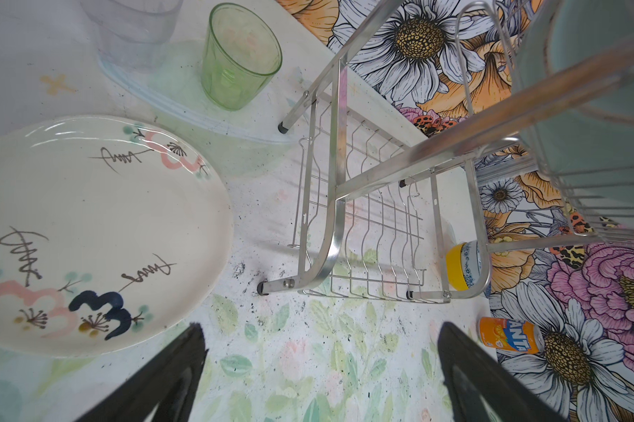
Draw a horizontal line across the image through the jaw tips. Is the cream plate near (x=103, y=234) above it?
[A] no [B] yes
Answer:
[B] yes
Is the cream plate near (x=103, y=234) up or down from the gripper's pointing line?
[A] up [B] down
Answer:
[B] down
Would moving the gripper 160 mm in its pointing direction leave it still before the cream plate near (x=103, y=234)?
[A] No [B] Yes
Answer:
[A] No
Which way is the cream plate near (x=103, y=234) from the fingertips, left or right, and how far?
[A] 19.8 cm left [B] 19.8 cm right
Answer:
[A] 19.8 cm left
